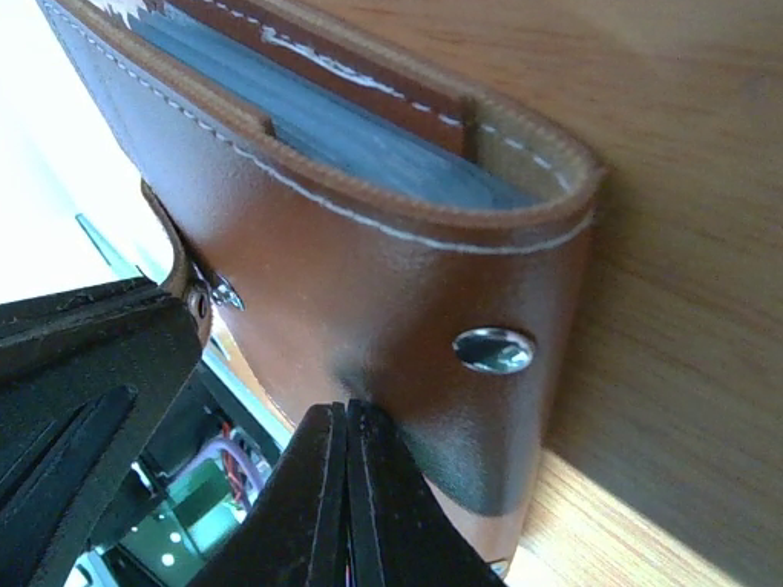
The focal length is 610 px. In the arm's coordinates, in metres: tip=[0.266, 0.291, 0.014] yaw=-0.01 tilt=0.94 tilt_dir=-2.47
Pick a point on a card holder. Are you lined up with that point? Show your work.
Card holder: at (391, 298)
Going straight down, the gripper lands at: (362, 417)
Gap right in the image: about 0.003 m
Gap up in the image: about 0.047 m
Image right, in the arm's axes = (cos(yaw), sin(yaw)) = (cos(-0.01), sin(-0.01)) = (1.000, -0.010)
Image up, in the arm's axes = (-sin(yaw), cos(yaw)) = (0.010, 1.000)
Move = gap right * image right + gap up * image up = 0.003 * (1.000, -0.010) + 0.047 * (0.010, 1.000) = (0.003, 0.047) m
New position = tip + move = (0.266, 0.291) + (0.003, 0.047) = (0.269, 0.338) m
Length of the move = sqrt(0.003^2 + 0.047^2) = 0.047 m
Lined up (within 0.02 m)? 0.047 >= 0.02, so no
